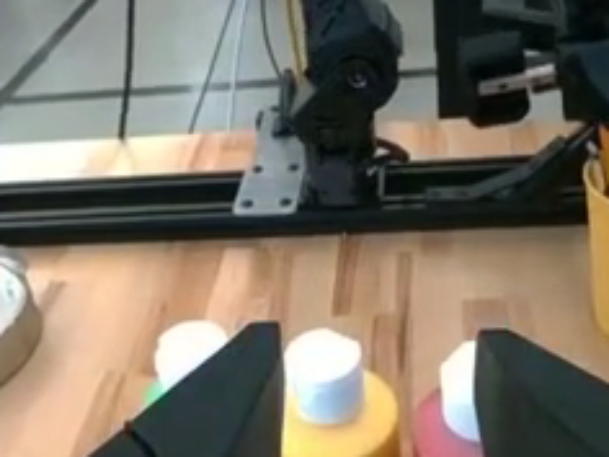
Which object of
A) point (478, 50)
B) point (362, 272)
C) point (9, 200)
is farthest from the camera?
point (9, 200)

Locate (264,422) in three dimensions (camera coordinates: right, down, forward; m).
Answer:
(-0.004, 0.020, 0.086)

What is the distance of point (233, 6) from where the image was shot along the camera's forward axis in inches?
143.18

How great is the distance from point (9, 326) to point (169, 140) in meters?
0.30

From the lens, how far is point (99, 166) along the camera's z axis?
0.77m

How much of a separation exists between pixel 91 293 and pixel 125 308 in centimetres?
3.6

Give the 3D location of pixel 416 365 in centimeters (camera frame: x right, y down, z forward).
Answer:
(6.9, 8.4, 51.7)

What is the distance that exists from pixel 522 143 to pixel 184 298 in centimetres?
31.9

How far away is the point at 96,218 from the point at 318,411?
42.4 centimetres

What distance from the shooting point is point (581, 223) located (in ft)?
2.02

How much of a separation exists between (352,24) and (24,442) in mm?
341

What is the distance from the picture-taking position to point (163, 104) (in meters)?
2.90

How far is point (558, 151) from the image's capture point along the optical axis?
1.956ft

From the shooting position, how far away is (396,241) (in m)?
0.63

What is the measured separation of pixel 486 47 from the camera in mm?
490

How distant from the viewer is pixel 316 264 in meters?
0.62

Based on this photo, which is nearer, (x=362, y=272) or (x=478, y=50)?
(x=478, y=50)

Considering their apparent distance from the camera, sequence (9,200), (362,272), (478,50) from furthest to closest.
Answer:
(9,200), (362,272), (478,50)

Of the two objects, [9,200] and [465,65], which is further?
[9,200]

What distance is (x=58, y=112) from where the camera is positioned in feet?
9.53

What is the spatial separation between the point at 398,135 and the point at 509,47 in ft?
0.89

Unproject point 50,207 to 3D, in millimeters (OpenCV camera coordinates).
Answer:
(-217, -18, 712)
